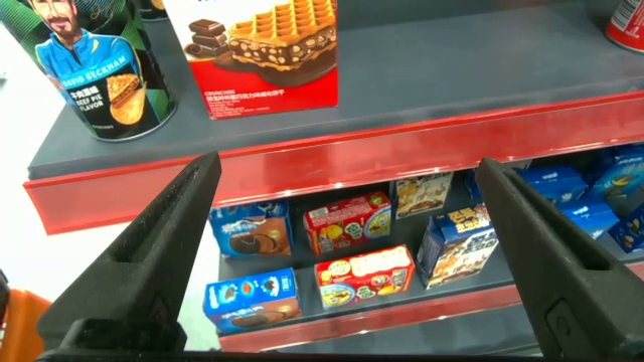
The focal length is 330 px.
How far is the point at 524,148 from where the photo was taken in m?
0.252

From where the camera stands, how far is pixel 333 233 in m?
0.574

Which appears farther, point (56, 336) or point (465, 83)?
point (465, 83)

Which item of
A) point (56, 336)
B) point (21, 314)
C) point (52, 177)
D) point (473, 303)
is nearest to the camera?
point (56, 336)

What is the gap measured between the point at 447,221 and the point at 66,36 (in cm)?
44.7

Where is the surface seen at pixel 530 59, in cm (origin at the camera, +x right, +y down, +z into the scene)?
(17.5, -10.5, 27.3)

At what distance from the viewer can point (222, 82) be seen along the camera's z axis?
0.219m

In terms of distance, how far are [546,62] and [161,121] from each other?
1.015 feet

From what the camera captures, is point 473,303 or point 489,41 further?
point 473,303

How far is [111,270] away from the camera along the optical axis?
7.5 centimetres

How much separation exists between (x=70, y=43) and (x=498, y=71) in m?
0.295

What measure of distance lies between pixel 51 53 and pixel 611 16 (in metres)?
0.459

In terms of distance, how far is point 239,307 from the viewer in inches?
18.56

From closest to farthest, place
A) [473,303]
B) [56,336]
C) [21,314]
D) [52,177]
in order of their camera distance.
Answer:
[56,336] < [52,177] < [21,314] < [473,303]

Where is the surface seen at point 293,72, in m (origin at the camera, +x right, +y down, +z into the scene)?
(-0.019, -0.074, 0.216)

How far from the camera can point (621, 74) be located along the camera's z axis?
257 millimetres

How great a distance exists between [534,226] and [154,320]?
10.2 centimetres

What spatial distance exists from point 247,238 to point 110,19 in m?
0.444

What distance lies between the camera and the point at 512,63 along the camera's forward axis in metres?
0.269

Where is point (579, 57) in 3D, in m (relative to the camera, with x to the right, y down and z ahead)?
(0.217, -0.108, 0.275)

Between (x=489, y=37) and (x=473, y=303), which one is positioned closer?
(x=489, y=37)

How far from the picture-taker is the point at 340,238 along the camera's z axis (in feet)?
1.927

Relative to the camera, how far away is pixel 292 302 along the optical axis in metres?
0.487
